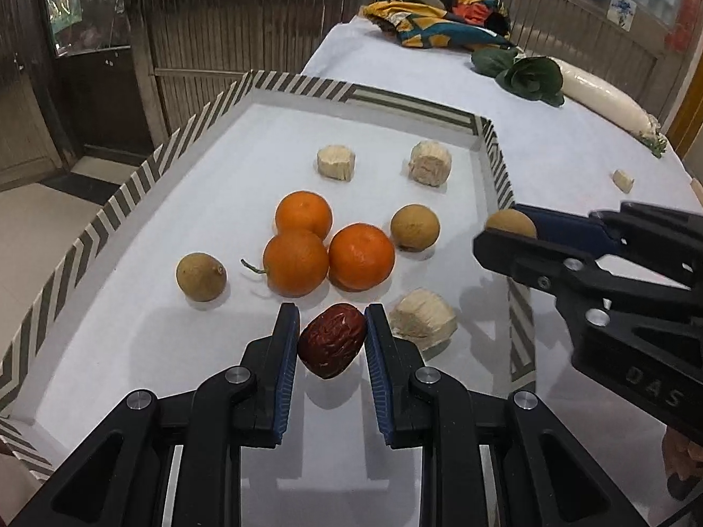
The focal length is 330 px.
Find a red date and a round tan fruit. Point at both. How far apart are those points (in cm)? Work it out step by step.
Red date: at (332, 340), depth ≈ 10.6 cm
Round tan fruit: at (414, 227), depth ≈ 17.5 cm
Offset in the image plane ≈ 6.1 cm
Depth offset = 17.5 - 10.6 = 6.9 cm
Straight-line distance = √(offset in the image plane² + depth offset²) = √(6.1² + 6.9²) = 9.2 cm
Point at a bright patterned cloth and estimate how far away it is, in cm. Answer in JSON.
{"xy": [429, 9], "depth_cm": 44.9}
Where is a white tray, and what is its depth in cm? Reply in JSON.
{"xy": [329, 502], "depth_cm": 10.3}
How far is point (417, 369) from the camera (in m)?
0.079
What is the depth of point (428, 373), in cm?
7.8
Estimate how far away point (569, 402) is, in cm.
13.1
